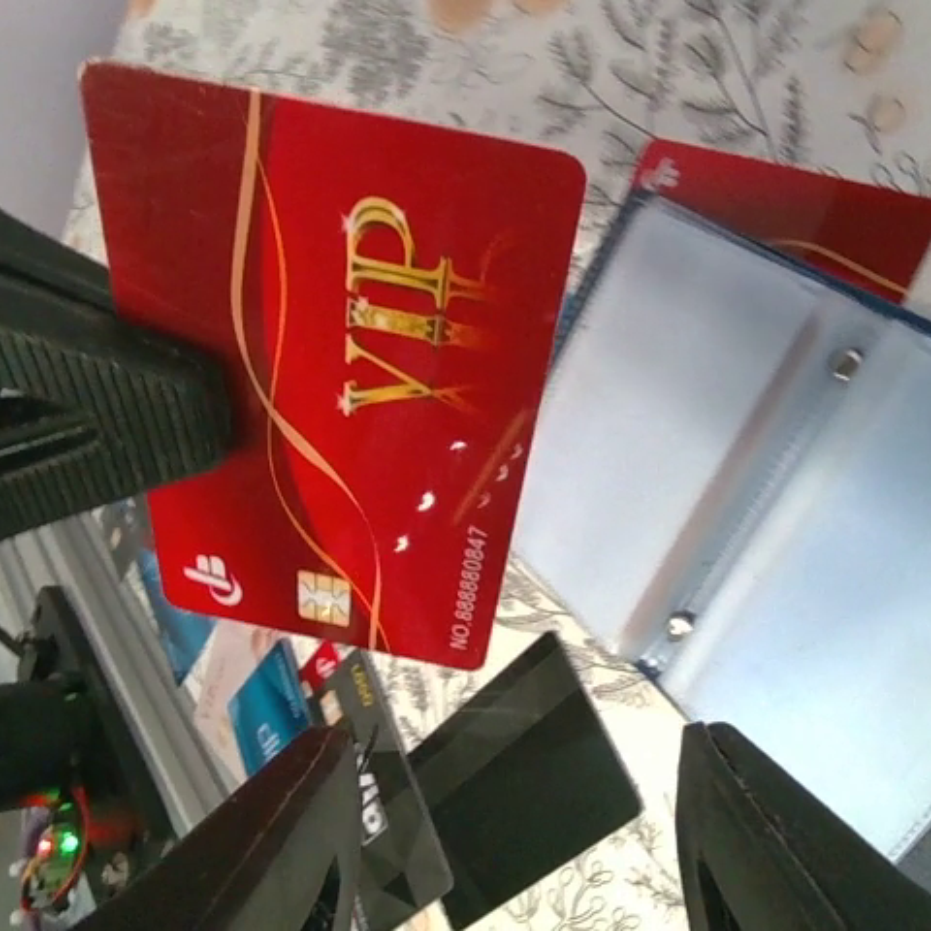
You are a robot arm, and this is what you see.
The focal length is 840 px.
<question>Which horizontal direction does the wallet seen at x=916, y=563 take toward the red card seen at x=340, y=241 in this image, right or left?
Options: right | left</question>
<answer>left</answer>
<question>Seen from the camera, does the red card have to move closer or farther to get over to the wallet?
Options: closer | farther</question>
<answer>farther</answer>
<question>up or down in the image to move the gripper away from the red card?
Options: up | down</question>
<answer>down</answer>
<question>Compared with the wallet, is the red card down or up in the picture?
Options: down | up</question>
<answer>up</answer>
